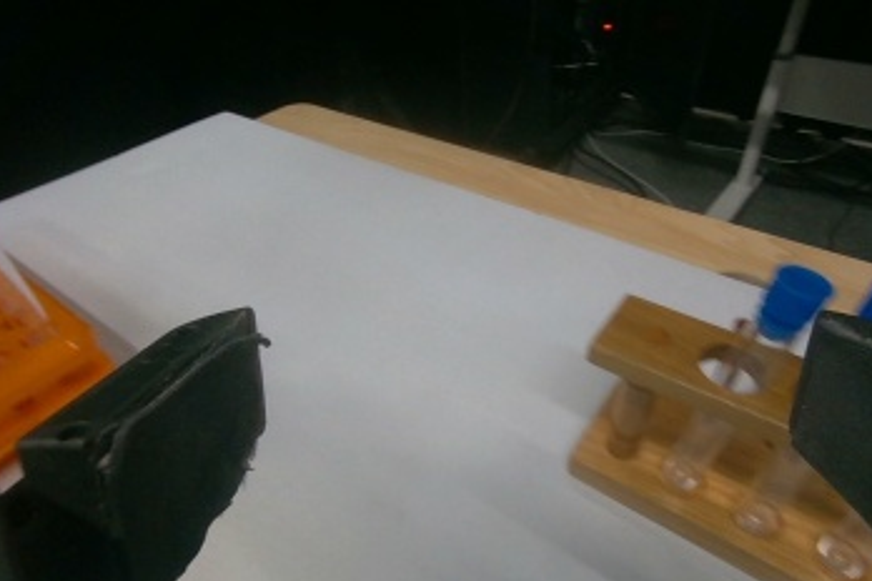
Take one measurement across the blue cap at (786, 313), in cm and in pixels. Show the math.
Actual span ≈ 2.2 cm
Opposite edges: (773, 338), (811, 271)
Span in pixels = √((811 − 773)² + (338 − 271)²) = 77 px
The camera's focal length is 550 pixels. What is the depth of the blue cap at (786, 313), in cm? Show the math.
Depth = focal length × actual span ÷ span in pixels = 550 × 2.2 ÷ 77 = 15.7 cm
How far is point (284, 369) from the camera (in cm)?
30.7
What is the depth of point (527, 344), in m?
0.314
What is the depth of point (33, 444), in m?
0.054
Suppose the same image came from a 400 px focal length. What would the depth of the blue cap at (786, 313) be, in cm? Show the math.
Depth = focal length × actual span ÷ span in pixels = 400 × 2.2 ÷ 77 = 11.4 cm
